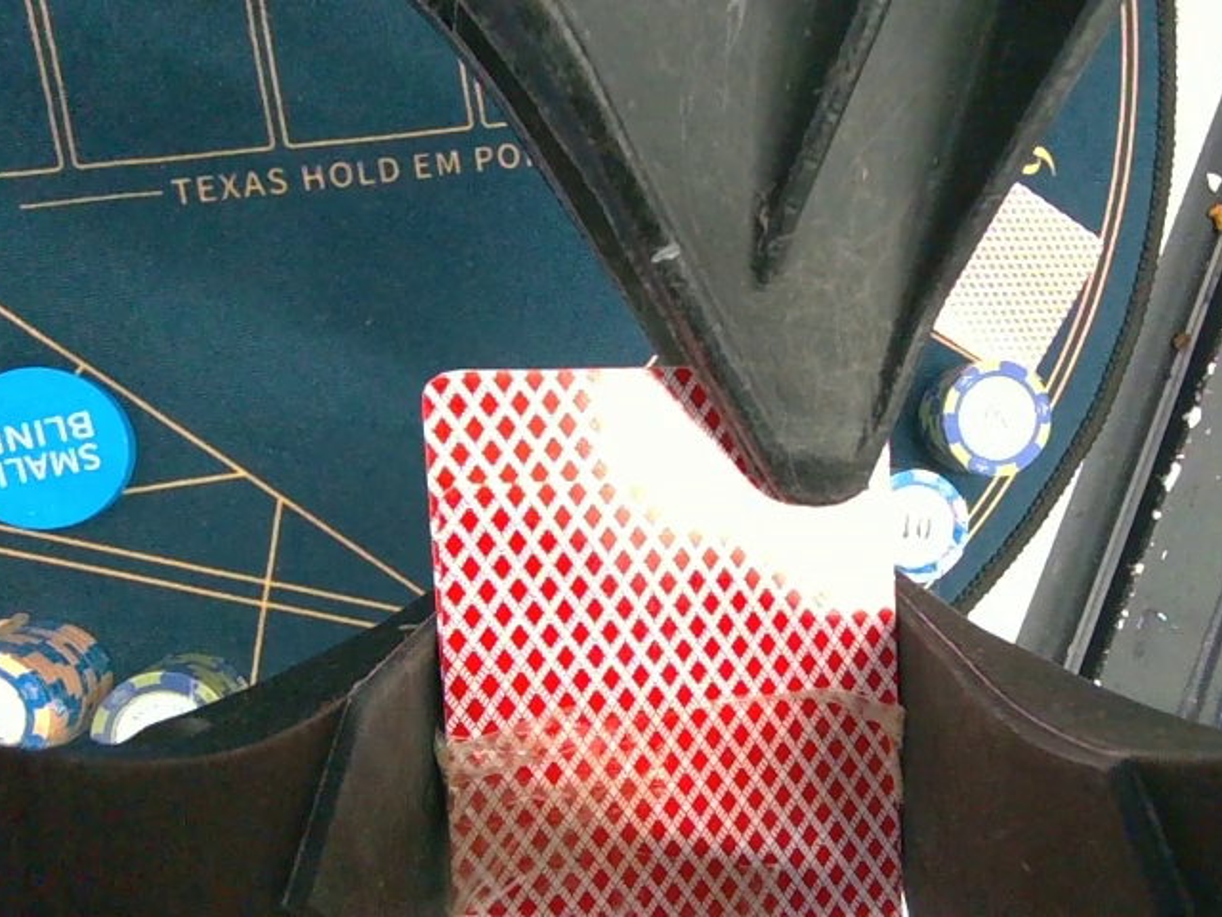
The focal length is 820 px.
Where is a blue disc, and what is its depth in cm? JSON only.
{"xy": [39, 430], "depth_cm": 25.0}
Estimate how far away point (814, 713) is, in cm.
11.4
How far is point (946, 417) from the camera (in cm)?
27.8
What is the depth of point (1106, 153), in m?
0.306
